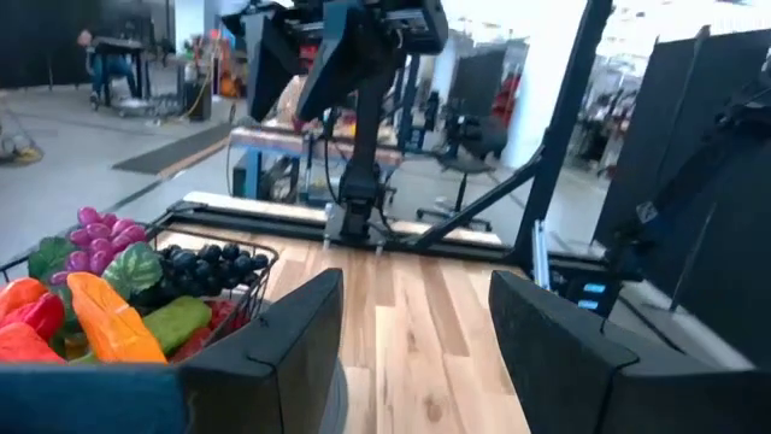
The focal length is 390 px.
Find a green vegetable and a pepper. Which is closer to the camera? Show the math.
Green vegetable: pixel (172, 323), depth ≈ 34.1 cm
Pepper: pixel (41, 314), depth ≈ 28.2 cm
Comparison: 28.2 < 34.1
Closer: pepper
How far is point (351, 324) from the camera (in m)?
0.557
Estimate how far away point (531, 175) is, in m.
0.777
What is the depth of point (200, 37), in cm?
490.0
